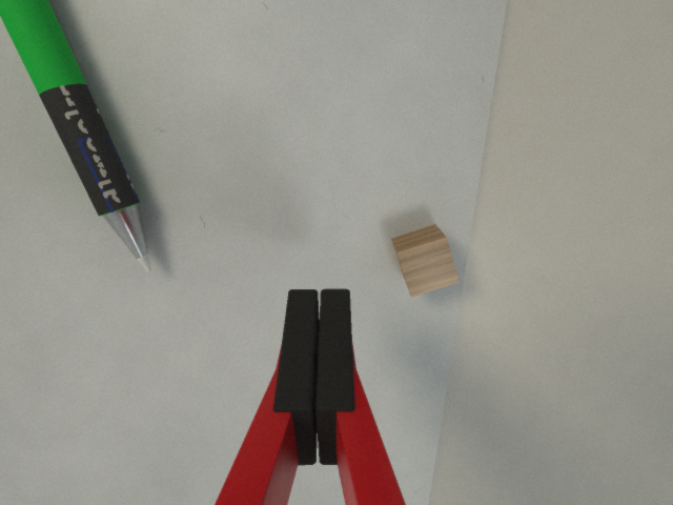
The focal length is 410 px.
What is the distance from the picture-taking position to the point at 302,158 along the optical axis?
0.528 feet

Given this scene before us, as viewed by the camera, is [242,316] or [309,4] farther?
[242,316]

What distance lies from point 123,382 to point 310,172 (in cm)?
13.5

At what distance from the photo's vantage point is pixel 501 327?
0.184 m

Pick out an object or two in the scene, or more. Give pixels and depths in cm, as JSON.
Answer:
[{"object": "marker", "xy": [76, 118], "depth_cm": 14.3}, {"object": "cube", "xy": [425, 260], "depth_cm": 15.3}]

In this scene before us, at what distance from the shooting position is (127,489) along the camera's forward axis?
0.707 feet

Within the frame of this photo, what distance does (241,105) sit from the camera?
155 mm

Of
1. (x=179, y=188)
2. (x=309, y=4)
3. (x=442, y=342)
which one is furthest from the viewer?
(x=442, y=342)

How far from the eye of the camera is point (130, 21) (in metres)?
0.147

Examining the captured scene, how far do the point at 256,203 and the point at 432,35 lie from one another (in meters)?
0.091

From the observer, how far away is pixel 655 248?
0.563 feet

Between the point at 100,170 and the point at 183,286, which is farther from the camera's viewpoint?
the point at 183,286

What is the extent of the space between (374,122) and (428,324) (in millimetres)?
90

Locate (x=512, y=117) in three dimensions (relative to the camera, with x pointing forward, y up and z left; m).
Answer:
(0.156, 0.052, -0.068)

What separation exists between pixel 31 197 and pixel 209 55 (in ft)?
0.311

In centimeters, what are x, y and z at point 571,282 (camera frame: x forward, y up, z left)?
(17.7, -1.3, -10.2)

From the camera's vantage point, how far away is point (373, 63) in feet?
0.492

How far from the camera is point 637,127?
15.7cm
